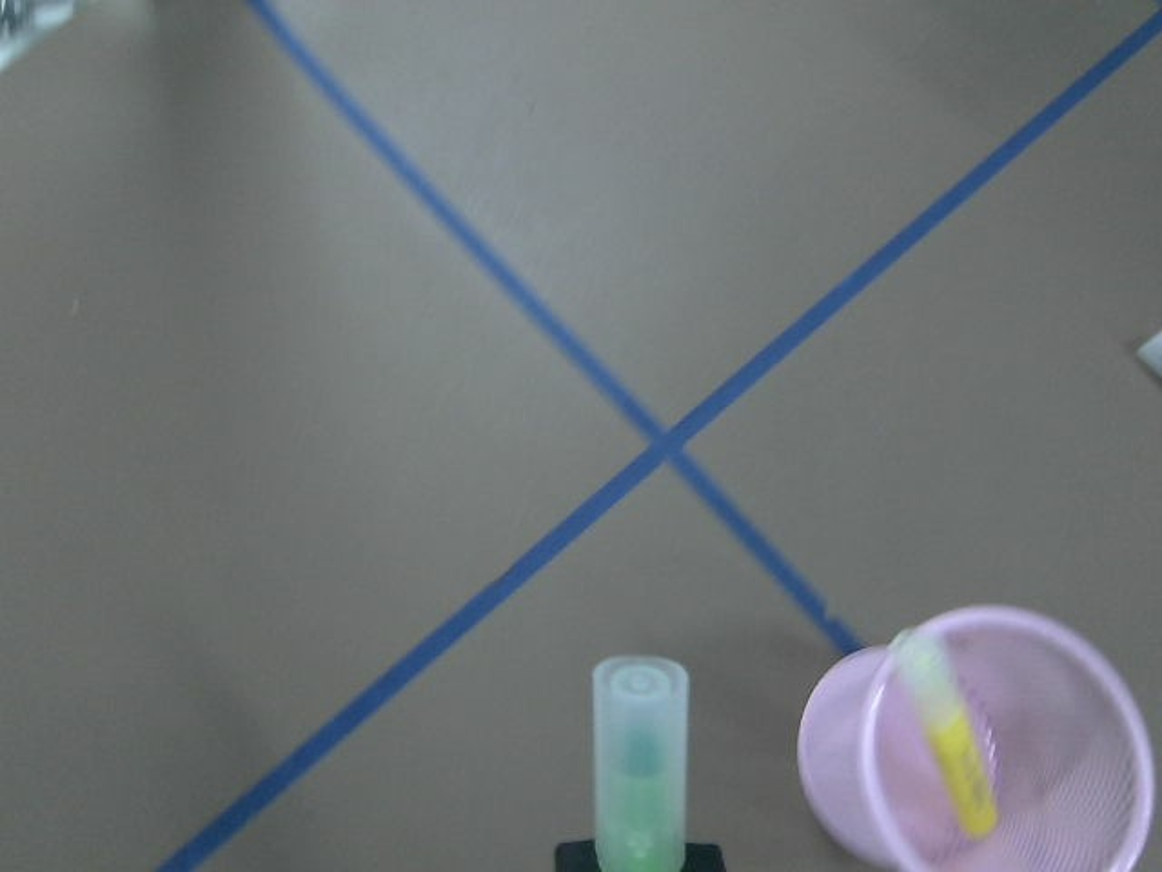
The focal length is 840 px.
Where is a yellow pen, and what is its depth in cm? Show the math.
Position in the image: (921, 662)
Edges: (928, 740), (970, 723)
Size in the image = √((970 - 928)² + (740 - 723)²) = 45 px
Actual size ≈ 1.6 cm
Distance = focal length × actual size / size in the image = 840 × 1.6 / 45 = 29.9 cm
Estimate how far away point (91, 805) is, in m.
0.351
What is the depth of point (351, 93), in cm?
46.5
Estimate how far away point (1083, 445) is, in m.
0.399
